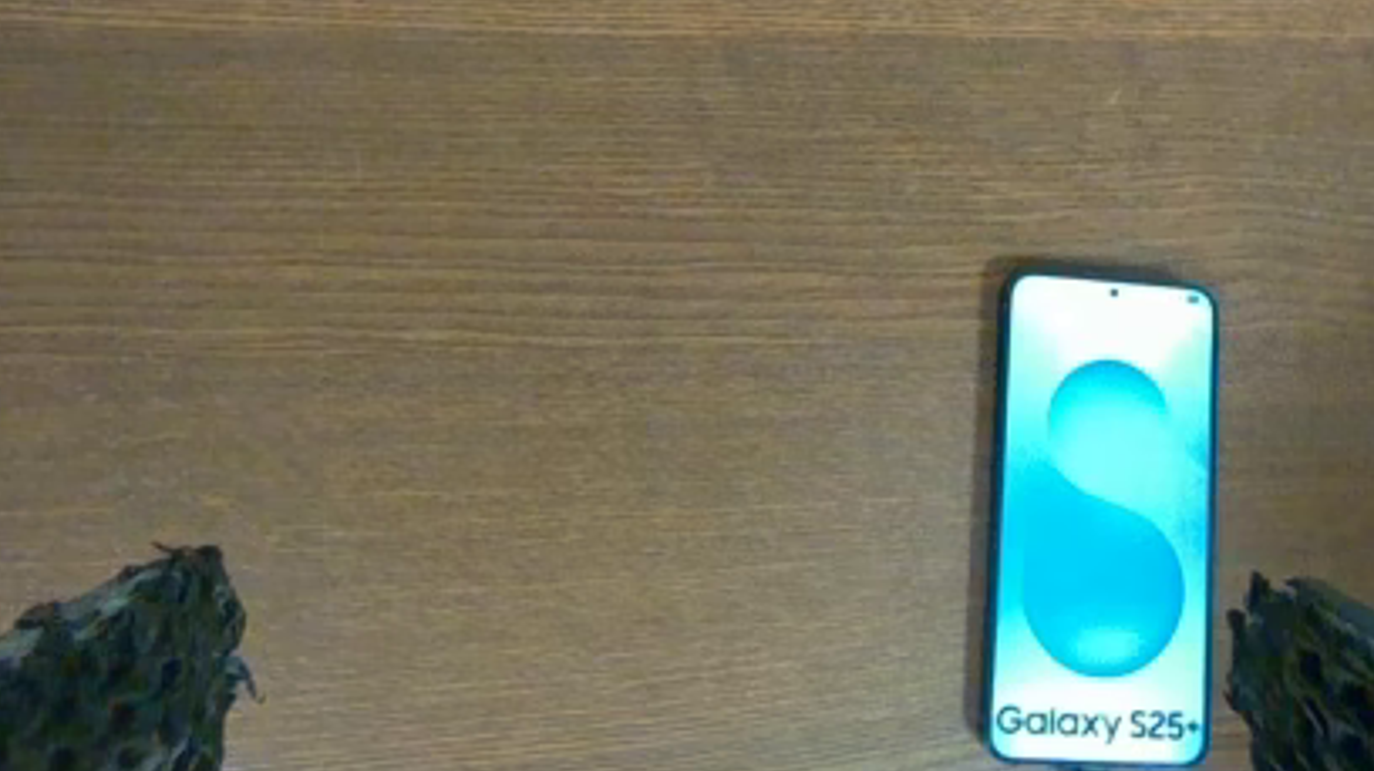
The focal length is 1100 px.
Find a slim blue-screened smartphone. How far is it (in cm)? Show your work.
Position in the image: (1109, 338)
Edges: (1095, 761), (1110, 273)
Size in pixels = √((1110 − 1095)² + (761 − 273)²) = 488 px
Physical size ≈ 15.9 cm
Distance = focal length × physical size ÷ size in pixels = 1100 × 15.9 ÷ 488 = 35.8 cm
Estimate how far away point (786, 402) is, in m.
0.36
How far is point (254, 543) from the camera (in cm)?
33.4
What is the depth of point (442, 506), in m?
0.34
